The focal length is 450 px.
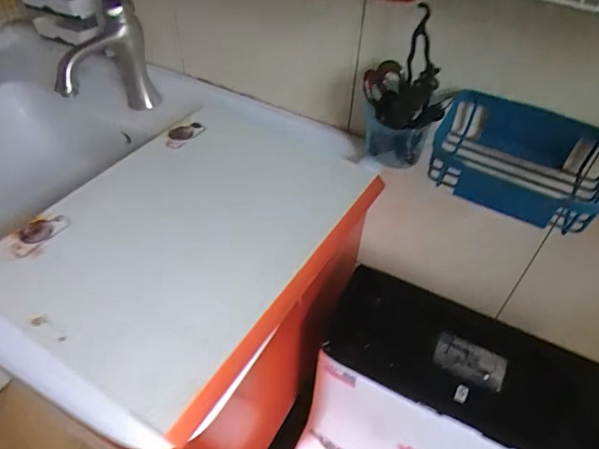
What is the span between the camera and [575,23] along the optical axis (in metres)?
0.37

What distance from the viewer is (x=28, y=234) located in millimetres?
499

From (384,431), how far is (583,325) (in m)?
0.34

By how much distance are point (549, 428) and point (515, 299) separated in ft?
0.58

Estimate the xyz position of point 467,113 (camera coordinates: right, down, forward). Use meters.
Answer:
(0.190, -0.125, 0.508)

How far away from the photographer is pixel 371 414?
28.09 inches

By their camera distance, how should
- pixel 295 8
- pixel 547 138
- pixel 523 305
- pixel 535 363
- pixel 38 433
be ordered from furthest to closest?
pixel 38 433 → pixel 523 305 → pixel 535 363 → pixel 547 138 → pixel 295 8

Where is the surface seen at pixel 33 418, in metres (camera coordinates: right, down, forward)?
(-0.665, 0.485, 1.136)

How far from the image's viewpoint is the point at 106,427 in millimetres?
400

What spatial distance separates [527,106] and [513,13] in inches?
5.17

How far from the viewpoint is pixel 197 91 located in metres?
0.76

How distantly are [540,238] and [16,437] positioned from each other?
1.25m

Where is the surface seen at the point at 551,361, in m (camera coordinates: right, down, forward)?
(0.327, 0.179, 0.584)

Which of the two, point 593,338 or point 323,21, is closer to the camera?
point 323,21

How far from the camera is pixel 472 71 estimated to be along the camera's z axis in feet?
1.48

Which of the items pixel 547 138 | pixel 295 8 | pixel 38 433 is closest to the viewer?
pixel 295 8

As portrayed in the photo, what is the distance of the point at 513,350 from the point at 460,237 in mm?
164

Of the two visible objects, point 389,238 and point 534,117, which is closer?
point 534,117

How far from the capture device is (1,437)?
3.657ft

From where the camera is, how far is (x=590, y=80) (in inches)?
16.93

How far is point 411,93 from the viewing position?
0.47 meters

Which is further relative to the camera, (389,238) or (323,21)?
(389,238)

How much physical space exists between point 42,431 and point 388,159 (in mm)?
1112
